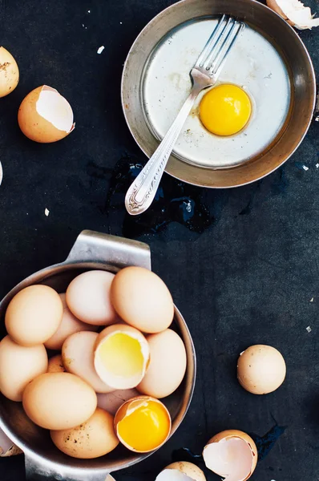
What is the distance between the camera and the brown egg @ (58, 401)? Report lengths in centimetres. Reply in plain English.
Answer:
Looking through the camera, the brown egg @ (58, 401) is about 61.5 centimetres away.
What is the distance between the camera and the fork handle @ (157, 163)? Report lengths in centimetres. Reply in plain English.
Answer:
Looking through the camera, the fork handle @ (157, 163) is about 69.8 centimetres away.
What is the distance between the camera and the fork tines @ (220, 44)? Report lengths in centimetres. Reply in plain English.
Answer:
Looking through the camera, the fork tines @ (220, 44) is about 72.7 centimetres away.
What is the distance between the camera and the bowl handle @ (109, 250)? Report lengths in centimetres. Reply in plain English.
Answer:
Looking through the camera, the bowl handle @ (109, 250) is about 65.4 centimetres away.
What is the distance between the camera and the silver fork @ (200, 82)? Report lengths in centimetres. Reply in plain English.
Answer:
Looking through the camera, the silver fork @ (200, 82) is about 72.3 centimetres away.
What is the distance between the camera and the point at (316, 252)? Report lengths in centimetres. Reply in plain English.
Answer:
Looking through the camera, the point at (316, 252) is about 74.3 centimetres away.
